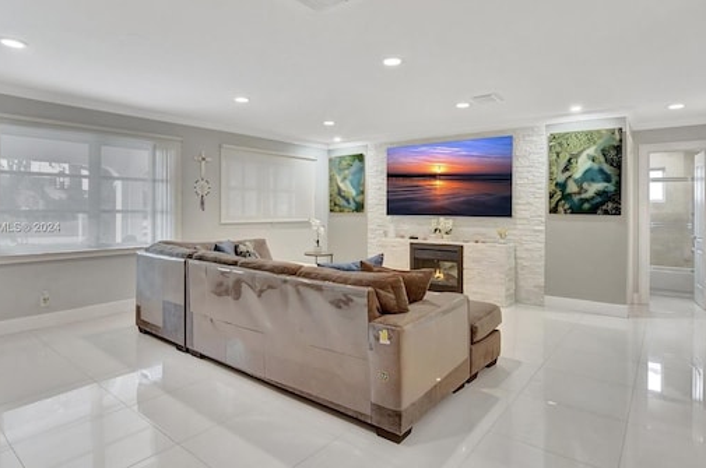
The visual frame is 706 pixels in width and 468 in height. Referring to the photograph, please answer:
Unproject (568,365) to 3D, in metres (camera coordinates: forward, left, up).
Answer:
(3.72, -1.79, -1.10)

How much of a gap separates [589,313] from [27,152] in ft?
22.2

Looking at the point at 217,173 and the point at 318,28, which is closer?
the point at 318,28

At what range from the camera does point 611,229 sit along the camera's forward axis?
215 inches

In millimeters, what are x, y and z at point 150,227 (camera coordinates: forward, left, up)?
(5376, 2626, 92)

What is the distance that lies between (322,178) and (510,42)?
5.25 metres

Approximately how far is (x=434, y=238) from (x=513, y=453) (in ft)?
14.8

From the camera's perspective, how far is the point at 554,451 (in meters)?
2.38

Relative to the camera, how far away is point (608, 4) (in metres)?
2.54

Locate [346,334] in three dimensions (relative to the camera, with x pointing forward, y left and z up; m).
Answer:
(2.58, 0.05, -0.60)

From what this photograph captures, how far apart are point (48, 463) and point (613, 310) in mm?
5837

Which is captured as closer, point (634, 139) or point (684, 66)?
point (684, 66)

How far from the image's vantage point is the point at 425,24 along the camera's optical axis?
2768 millimetres

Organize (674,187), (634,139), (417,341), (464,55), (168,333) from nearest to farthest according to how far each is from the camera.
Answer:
(417,341) < (464,55) < (168,333) < (634,139) < (674,187)

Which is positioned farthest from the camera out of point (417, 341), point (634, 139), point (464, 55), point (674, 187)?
point (674, 187)

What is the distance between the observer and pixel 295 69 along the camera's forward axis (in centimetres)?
364

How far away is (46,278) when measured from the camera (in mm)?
4431

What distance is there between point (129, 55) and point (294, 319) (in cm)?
243

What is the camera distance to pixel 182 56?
10.8 feet

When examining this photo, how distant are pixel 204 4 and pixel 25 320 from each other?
3.85 m

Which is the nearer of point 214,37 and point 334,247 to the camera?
point 214,37

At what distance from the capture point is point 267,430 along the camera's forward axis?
8.22 ft

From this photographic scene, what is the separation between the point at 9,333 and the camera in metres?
4.15
